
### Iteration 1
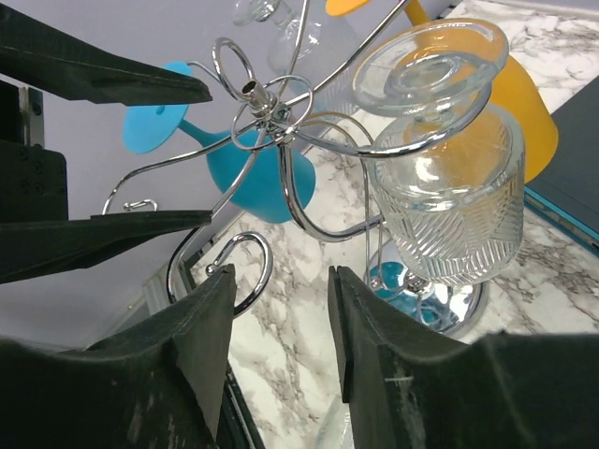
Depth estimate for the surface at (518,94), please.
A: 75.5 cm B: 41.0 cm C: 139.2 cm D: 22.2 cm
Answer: D
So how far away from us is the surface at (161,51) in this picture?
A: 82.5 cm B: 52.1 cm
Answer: B
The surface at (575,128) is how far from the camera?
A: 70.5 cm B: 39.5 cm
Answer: B
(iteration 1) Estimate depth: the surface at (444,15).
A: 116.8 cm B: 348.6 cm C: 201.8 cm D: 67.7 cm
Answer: D

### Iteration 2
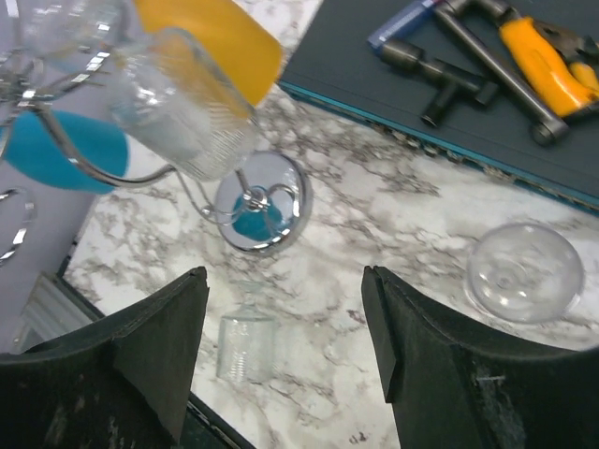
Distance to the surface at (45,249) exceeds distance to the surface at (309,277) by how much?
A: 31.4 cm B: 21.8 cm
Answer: B
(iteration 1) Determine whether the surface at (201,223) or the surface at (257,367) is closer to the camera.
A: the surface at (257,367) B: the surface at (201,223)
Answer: B
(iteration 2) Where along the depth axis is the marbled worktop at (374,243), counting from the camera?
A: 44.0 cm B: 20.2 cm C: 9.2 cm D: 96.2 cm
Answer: A
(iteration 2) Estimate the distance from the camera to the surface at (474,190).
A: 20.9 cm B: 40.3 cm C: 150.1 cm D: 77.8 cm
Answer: B
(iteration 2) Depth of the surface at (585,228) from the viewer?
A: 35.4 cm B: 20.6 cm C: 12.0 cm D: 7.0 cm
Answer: A
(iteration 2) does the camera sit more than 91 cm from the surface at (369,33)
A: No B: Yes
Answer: A
